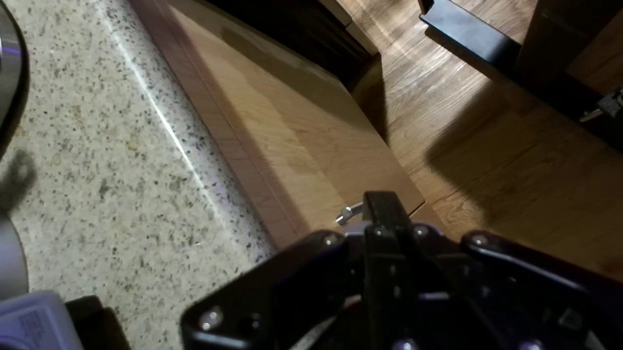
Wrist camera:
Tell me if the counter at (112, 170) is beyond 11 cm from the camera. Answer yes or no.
yes

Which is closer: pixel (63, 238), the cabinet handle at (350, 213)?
Pixel (63, 238) is nearer.

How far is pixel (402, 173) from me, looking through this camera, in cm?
83.4 cm, roughly.

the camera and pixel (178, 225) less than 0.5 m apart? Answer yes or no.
yes

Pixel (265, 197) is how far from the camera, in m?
0.304 m.

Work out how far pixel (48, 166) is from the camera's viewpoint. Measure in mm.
I'd say 272 mm.

